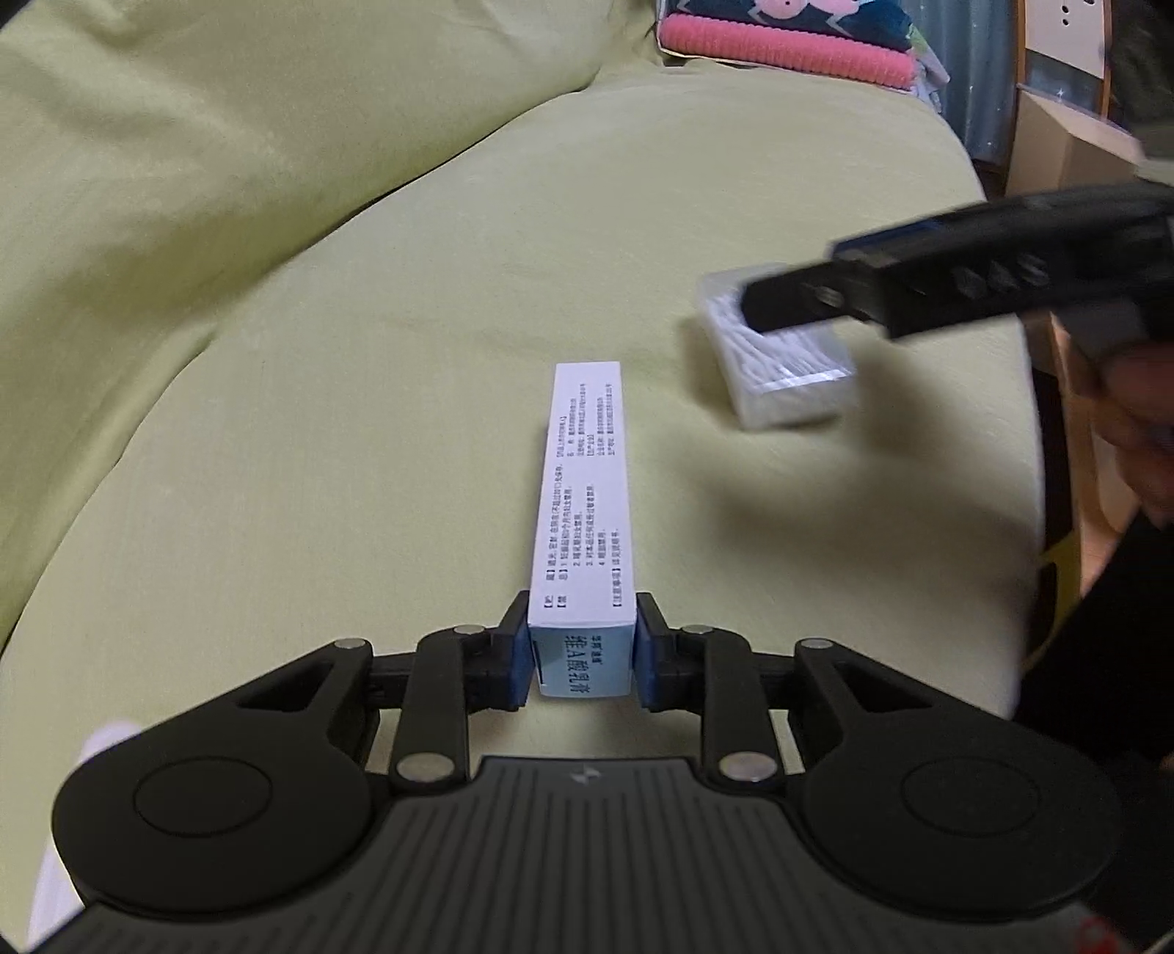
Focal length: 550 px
**Question:** What's the actual width across the long white ointment box located at (582, 500), in centimeters?
**Answer:** Around 2.5 centimetres

**Question:** Do you think the green sofa seat located at (366, 439) or the tall back cushion located at (219, 147) is closer to the camera?
**Answer:** The green sofa seat

**Question:** Give the depth of the long white ointment box located at (582, 500) relative to the camera. (Unit: centimeters)
**Answer:** Around 15.2 centimetres

